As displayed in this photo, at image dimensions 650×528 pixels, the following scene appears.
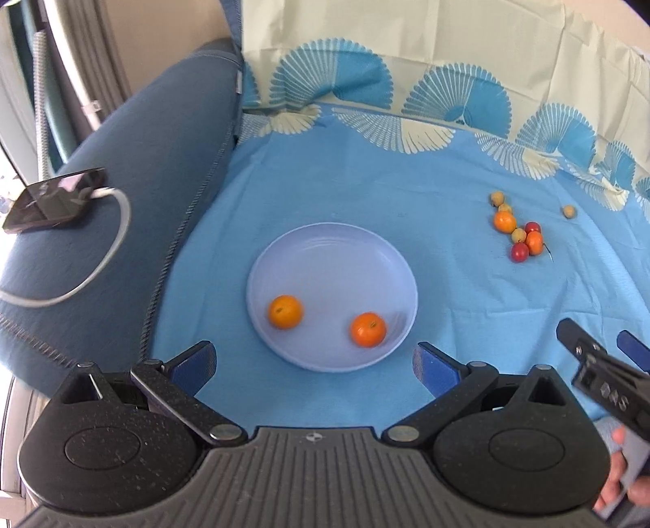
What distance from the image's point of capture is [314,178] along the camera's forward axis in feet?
1.545

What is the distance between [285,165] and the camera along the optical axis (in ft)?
1.586

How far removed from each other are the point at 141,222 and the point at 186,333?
5.18 inches

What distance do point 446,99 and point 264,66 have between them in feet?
1.251

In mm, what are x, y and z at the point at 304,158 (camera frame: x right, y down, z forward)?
(-21, -196, 496)

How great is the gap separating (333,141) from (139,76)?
2.329ft

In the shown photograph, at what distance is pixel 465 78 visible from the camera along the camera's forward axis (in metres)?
0.482

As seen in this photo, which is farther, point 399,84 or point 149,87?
point 399,84

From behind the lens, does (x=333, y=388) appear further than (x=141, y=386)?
Yes

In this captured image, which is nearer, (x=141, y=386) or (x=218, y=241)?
(x=141, y=386)

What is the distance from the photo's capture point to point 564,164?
0.515 meters

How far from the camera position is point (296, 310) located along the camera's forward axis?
0.317 m

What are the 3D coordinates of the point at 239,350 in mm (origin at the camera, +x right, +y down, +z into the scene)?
(-83, 84, 311)

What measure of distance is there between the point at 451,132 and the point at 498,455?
64.0 centimetres

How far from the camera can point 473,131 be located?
0.552m

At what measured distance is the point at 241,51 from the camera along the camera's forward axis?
1.638 feet

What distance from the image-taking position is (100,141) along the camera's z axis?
29.3 cm
